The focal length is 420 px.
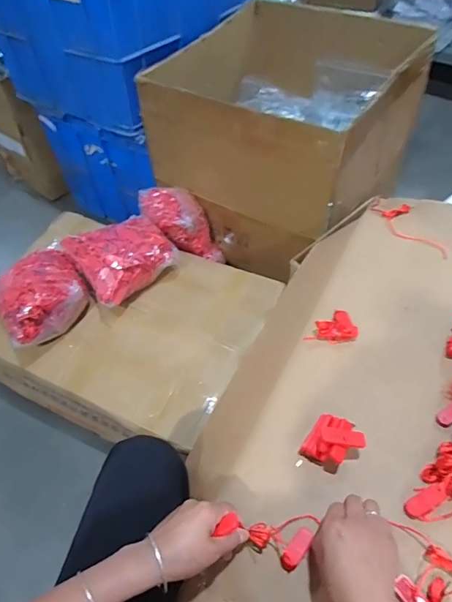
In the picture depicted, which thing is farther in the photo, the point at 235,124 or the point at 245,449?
the point at 235,124

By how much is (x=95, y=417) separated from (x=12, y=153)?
3.958 feet

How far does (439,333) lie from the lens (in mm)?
634

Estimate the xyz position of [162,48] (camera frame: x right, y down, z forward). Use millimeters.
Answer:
(-154, -604, 1073)

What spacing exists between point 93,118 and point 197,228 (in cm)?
42.6

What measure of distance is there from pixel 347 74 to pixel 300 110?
17.8cm

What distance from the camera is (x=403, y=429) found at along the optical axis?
0.550 metres

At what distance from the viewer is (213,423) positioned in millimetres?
635

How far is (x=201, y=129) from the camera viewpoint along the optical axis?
1.051m

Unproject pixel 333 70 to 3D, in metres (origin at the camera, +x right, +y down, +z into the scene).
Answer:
(0.311, -0.662, 1.287)

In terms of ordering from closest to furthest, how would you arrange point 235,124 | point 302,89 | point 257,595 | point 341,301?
point 257,595, point 341,301, point 235,124, point 302,89

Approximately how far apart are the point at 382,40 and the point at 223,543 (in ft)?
5.645

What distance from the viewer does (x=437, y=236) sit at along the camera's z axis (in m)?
0.765

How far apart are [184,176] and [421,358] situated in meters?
0.788

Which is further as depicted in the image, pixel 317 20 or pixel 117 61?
pixel 317 20

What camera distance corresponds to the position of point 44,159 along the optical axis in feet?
5.025

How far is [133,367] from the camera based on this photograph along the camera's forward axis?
0.872 meters

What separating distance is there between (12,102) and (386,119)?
112.4 cm

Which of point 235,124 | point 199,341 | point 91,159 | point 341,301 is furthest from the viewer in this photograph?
point 91,159

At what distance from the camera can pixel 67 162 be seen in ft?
4.986

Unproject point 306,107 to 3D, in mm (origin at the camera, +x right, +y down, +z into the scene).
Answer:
(257, -608, 1400)

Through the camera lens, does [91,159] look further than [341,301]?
Yes

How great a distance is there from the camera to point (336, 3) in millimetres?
2274
